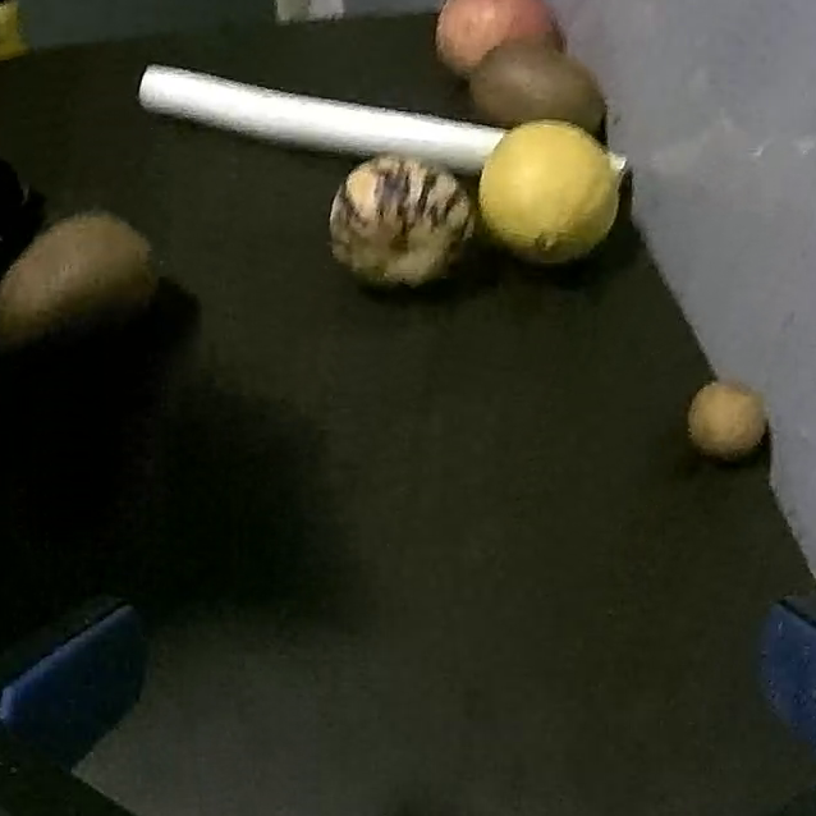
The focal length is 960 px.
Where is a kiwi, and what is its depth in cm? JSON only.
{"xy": [522, 79], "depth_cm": 42.5}
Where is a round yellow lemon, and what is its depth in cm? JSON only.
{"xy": [551, 183], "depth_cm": 35.5}
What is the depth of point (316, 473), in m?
0.310
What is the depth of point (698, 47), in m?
0.331
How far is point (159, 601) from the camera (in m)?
0.272
